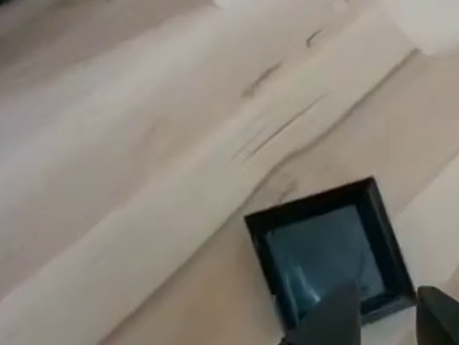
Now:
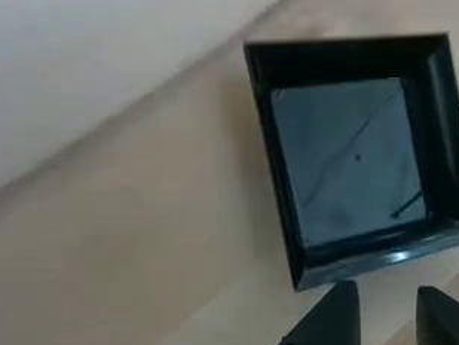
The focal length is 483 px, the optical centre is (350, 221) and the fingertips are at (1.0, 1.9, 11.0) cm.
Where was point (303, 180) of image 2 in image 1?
[293, 283]
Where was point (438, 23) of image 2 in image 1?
[373, 164]
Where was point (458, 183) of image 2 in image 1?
[397, 267]
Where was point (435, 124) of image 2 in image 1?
[380, 230]
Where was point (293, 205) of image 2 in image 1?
[288, 300]
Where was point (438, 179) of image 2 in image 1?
[387, 265]
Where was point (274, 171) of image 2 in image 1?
[270, 284]
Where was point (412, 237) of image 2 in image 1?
[370, 308]
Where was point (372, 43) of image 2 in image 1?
[324, 194]
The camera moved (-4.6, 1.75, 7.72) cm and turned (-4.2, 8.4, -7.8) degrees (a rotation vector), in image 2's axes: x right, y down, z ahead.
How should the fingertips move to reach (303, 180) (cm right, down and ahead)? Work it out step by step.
Match in image 1: (293, 283)
Lens distortion: small
Corrected for the turn = (293, 283) rotated by (4.2, -8.4, 7.8) degrees = (214, 235)
Disparity in x = 214 - 303 = -89 px
Pixels from centre = 214 - 350 = -136 px
Depth = (focal length * move right - pixels from centre * move ahead) / disparity = (483 * (-4.6) - (-136) * 7.72) / (-89) = (-2221.8 - (-1049.92)) / (-89) = -1171.88 / (-89) = 13.2 cm
Right of the camera = (x - centre x) * depth / focal length = (303 - 350) * 13.2 / 483 = -1.3 cm
Down from the camera = (y - centre y) * depth / focal length = (180 - 221) * 13.2 / 483 = -1.1 cm
From the fingertips = (right, down, depth) - fingertips = (-1.3, -1.1, 13.2) - (1.0, 1.9, 11.0) = (-2.3, -3.0, 2.2) cm
Is that point where the fingertips would close? no
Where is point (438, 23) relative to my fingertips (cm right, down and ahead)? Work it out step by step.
Match in image 1: (373, 164)
Lens distortion: small
Corrected for the turn = (373, 164) rotated by (4.2, -8.4, 7.8) degrees = (312, 126)
Disparity in x = 312 - 438 = -126 px
Pixels from centre = 312 - 350 = -38 px
Depth = (focal length * move right - pixels from centre * move ahead) / disparity = (483 * (-4.6) - (-38) * 7.72) / (-126) = (-2221.8 - (-293.36)) / (-126) = -1928.44 / (-126) = 15.3 cm
Right of the camera = (x - centre x) * depth / focal length = (438 - 350) * 15.3 / 483 = 2.8 cm
Down from the camera = (y - centre y) * depth / focal length = (23 - 221) * 15.3 / 483 = -6.3 cm
From the fingertips = (right, down, depth) - fingertips = (2.8, -6.3, 15.3) - (1.0, 1.9, 11.0) = (1.8, -8.2, 4.3) cm
Is that point where the fingertips would close? no
